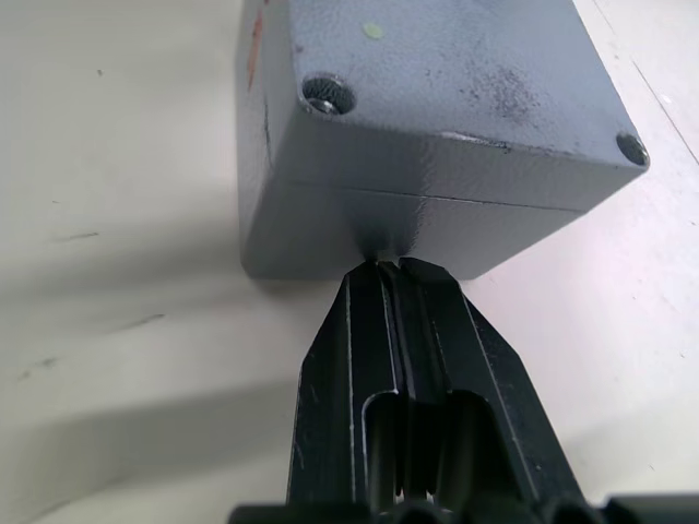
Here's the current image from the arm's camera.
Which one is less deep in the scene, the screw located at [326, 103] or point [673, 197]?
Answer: The nearer one is the screw located at [326, 103].
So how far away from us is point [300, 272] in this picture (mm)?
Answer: It's 101 mm away.
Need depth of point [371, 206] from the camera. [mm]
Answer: Estimated at 78 mm.
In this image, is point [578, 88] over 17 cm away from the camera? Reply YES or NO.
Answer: NO.
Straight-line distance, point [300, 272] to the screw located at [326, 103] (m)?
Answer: Estimated: 0.050 m.
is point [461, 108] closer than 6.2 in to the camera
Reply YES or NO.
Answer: YES.
